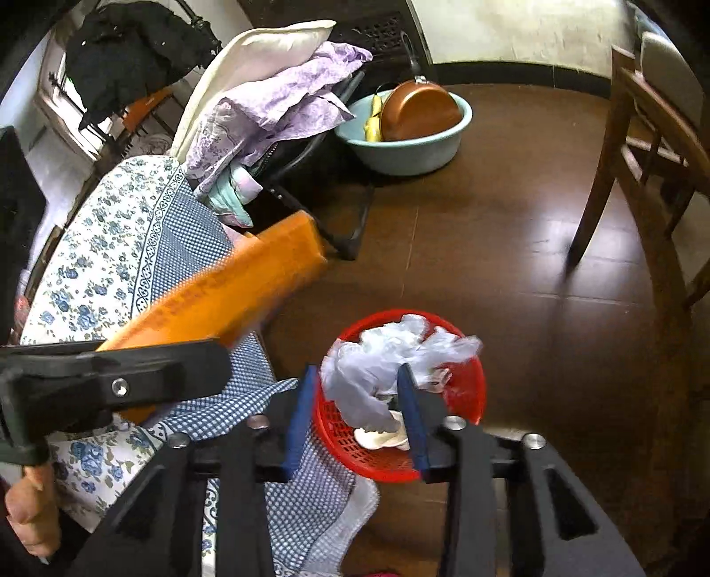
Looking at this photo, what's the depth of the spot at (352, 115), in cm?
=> Roughly 52.4 cm.
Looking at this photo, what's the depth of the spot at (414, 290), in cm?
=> Roughly 55.7 cm.
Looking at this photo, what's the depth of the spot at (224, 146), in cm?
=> Roughly 35.5 cm.
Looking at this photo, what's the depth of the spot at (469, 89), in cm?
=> Roughly 84.6 cm.
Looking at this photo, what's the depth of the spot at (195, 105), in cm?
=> Roughly 34.7 cm.
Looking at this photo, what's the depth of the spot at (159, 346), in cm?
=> Roughly 6.5 cm.
